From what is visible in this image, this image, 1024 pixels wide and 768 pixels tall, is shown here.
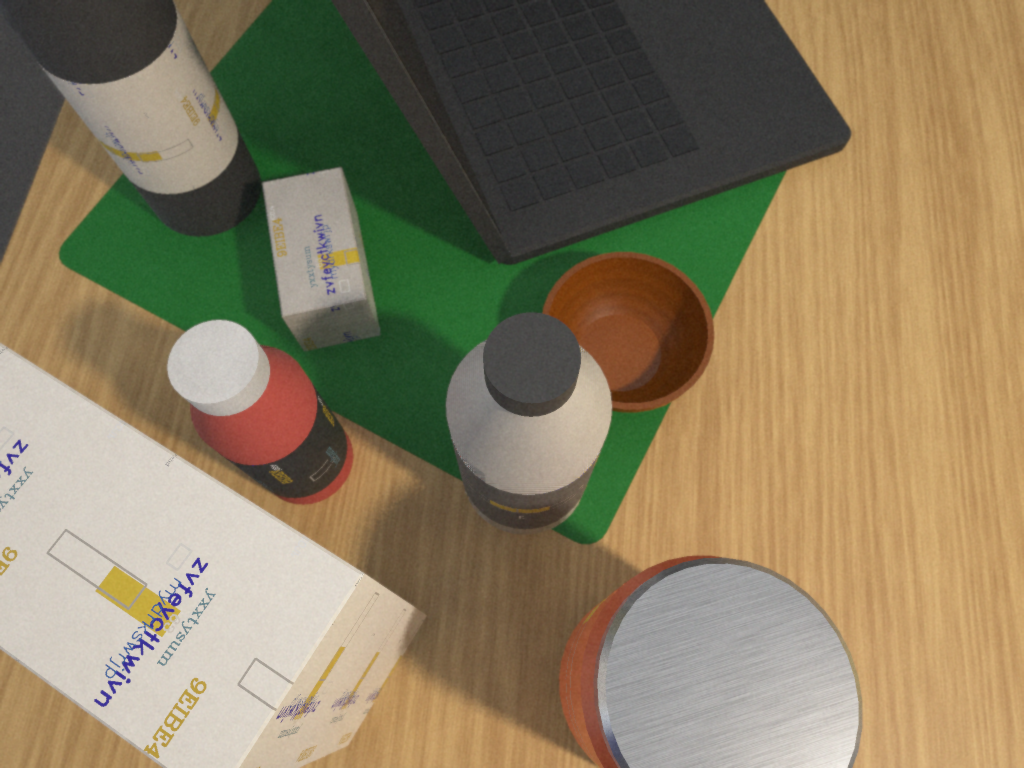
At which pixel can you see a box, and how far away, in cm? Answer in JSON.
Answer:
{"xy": [320, 259], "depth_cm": 36.2}

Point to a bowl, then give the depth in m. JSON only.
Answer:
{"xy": [636, 326], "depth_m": 0.392}

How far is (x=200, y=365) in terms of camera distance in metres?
0.254

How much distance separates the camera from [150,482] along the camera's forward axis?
0.677 feet

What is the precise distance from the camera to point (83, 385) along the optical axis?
1.264 ft

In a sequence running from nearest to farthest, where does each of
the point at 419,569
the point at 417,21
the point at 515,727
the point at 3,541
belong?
1. the point at 3,541
2. the point at 515,727
3. the point at 419,569
4. the point at 417,21

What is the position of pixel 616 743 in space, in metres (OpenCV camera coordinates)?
(0.028, 0.096, 0.205)

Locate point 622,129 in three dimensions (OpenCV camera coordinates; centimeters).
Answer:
(6.1, -14.1, 42.4)

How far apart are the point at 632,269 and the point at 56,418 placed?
259 millimetres

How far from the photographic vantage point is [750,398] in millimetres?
383

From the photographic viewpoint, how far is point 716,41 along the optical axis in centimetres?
44.8

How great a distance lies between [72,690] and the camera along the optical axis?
0.188 meters

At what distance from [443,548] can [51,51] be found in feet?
0.844

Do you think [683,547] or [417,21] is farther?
[417,21]

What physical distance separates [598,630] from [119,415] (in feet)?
0.892

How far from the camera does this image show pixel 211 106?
1.168 ft

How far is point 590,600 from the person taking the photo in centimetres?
34.9

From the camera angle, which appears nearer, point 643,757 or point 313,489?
point 643,757

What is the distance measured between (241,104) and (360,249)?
139mm
